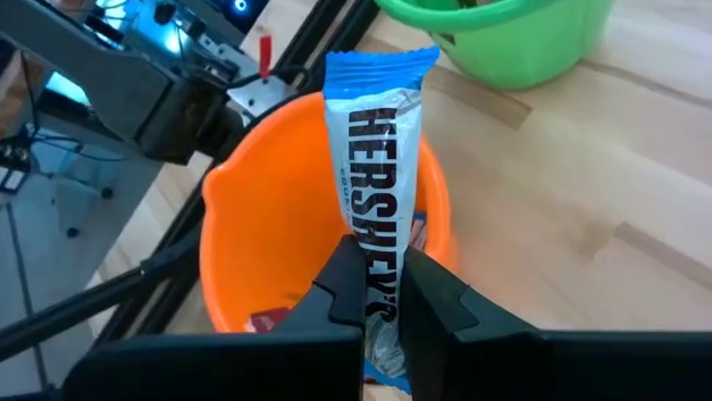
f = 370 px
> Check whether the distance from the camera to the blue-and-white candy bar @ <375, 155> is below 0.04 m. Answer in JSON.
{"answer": false}
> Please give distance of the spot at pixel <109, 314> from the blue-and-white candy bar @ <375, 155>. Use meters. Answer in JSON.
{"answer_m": 0.561}
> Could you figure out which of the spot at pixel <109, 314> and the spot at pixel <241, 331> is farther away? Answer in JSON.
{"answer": "spot at pixel <109, 314>"}
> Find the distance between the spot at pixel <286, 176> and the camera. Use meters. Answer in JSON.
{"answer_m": 0.270}
